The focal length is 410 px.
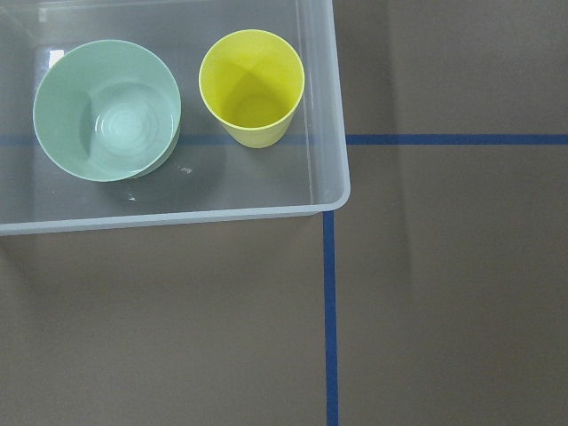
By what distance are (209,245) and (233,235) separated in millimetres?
23

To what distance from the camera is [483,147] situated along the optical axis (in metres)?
0.382

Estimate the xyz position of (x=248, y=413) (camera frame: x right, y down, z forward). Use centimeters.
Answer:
(-3.0, 16.9, 35.3)

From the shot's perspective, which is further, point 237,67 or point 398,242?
point 398,242

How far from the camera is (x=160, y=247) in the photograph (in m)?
0.368

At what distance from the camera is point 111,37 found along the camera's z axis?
39.2 centimetres

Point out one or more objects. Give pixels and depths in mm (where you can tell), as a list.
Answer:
- mint-green bowl (107, 109): 382 mm
- yellow cup (252, 87): 372 mm
- frosted box (329, 116)

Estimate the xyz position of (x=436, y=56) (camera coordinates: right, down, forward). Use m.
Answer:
(0.144, -0.151, 0.392)

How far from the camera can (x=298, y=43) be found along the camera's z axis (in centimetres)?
39.3

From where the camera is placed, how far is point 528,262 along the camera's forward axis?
1.215ft

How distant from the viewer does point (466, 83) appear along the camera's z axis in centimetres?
38.9

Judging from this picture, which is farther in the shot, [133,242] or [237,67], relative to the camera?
[133,242]

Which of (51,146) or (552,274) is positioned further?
(552,274)

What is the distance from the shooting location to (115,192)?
1.225ft

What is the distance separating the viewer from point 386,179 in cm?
37.8

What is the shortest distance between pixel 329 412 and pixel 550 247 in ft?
0.809

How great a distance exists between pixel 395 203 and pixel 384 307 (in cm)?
9.3

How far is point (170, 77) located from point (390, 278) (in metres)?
0.255
